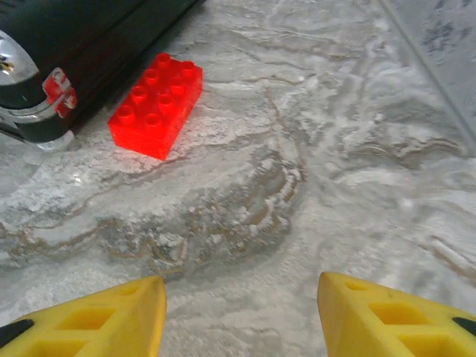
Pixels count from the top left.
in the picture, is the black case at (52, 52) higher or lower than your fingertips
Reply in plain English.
In the picture, the black case at (52, 52) appears higher than the fingertips.
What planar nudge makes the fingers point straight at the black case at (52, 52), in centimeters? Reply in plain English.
The gripper is lined up with the black case at (52, 52) once it moves 7.8 cm left and 6.8 cm up.
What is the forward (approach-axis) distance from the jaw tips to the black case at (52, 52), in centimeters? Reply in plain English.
Only counting the approach direction, the black case at (52, 52) is forward of the fingertip plane by 6.1 cm.
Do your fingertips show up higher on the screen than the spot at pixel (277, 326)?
Yes.
